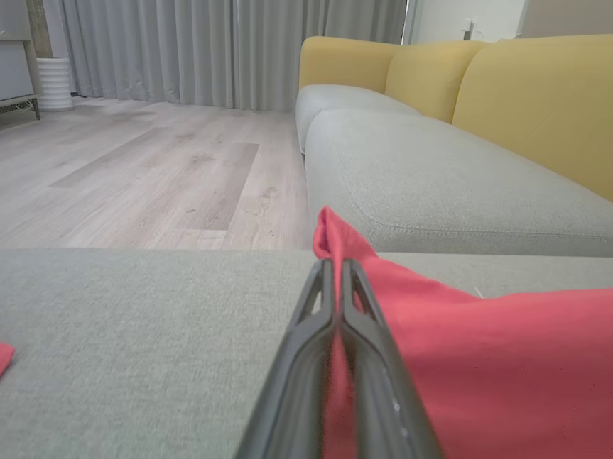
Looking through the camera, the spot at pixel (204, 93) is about 339cm away.
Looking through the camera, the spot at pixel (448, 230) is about 49cm away.
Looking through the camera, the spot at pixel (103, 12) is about 309cm away.
